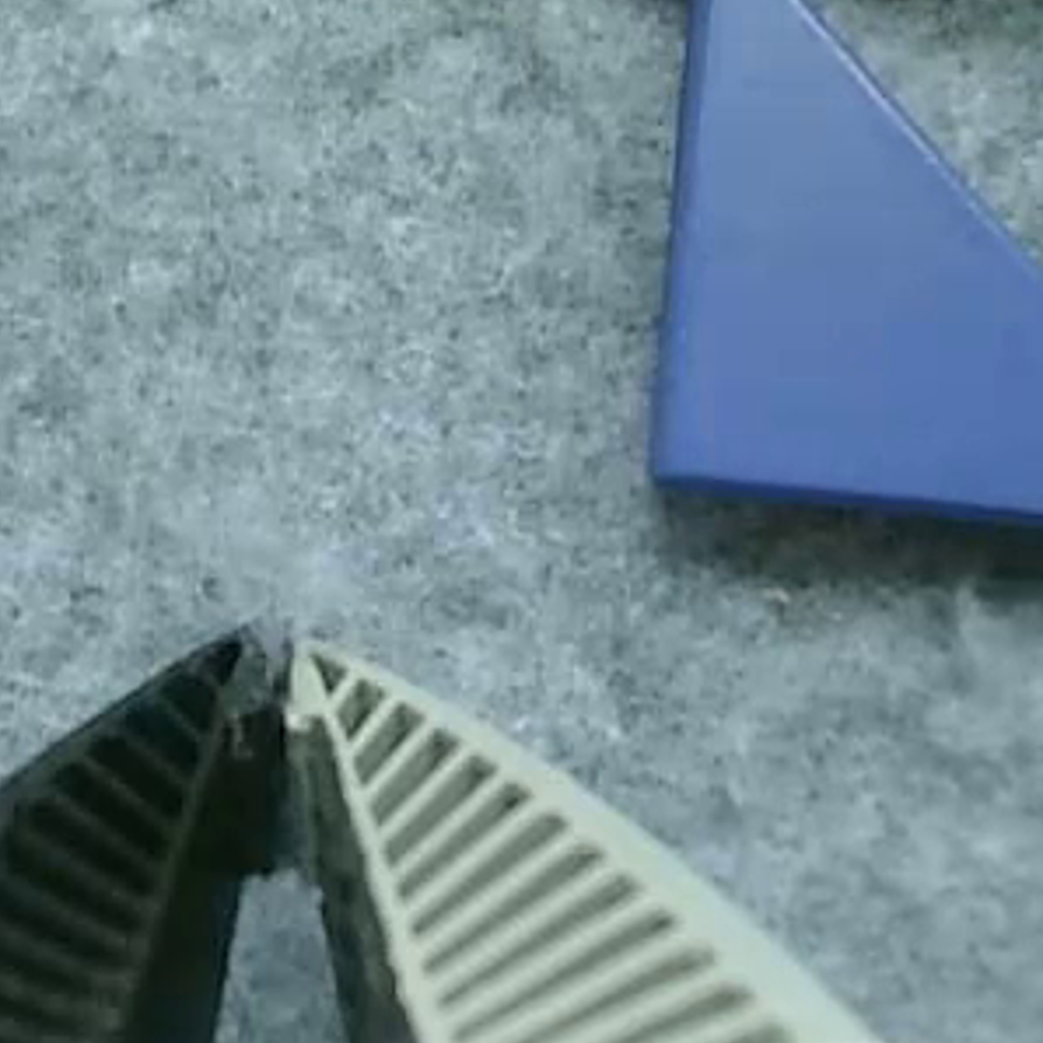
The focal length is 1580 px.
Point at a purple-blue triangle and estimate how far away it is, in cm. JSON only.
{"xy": [862, 348], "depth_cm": 12.2}
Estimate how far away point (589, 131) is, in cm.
13.5
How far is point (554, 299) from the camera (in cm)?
13.4
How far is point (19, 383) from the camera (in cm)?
13.6
